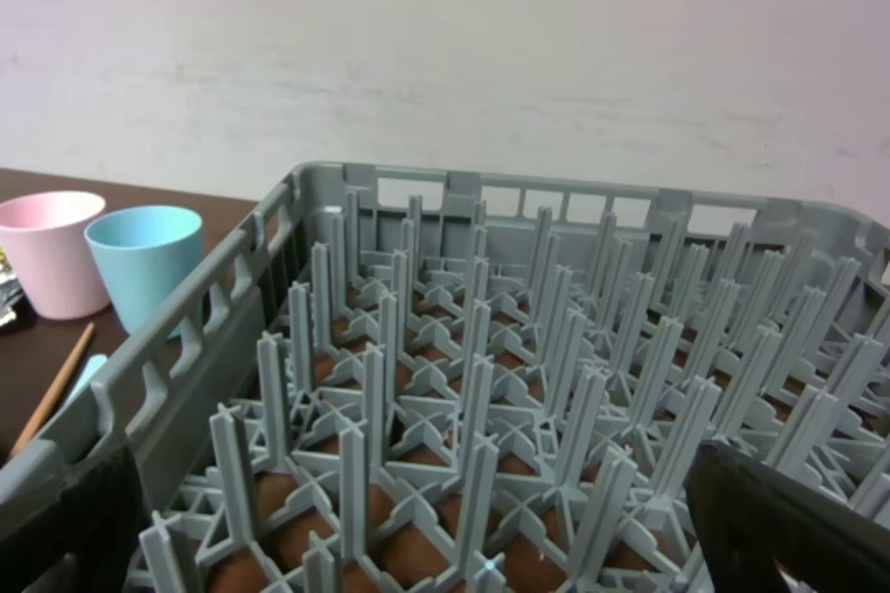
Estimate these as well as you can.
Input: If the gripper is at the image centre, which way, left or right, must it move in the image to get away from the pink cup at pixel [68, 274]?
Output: right
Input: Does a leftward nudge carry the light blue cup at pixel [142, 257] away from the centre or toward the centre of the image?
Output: away from the centre
